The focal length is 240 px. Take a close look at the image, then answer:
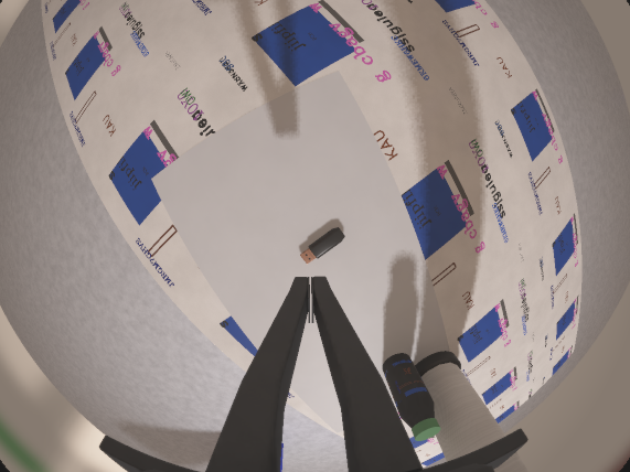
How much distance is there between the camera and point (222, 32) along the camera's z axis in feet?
0.607

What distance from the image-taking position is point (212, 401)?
4.461 ft

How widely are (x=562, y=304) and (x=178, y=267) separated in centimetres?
69.9

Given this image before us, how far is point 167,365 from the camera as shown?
49.86 inches

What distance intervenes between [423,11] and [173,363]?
188.8 cm

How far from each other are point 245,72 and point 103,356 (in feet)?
7.553

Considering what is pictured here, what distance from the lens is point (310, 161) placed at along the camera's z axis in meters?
0.227

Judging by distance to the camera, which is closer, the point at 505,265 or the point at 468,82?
the point at 468,82

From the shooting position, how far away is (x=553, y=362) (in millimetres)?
363

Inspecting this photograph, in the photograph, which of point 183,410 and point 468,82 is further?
point 183,410

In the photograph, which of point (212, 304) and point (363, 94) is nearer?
point (363, 94)

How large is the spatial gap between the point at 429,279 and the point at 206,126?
30.3 centimetres

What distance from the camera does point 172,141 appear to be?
0.702 feet

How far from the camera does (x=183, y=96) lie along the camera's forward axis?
202 millimetres

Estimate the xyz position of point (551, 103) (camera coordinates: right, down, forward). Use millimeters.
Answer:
(1665, -922, 919)

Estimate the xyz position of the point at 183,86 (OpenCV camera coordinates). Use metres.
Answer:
(-0.142, -0.161, 0.199)

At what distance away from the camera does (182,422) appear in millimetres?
1456

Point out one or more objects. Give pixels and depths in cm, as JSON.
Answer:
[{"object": "USB stick", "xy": [322, 245], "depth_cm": 23.9}, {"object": "bottle", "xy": [410, 396], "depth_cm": 21.7}]
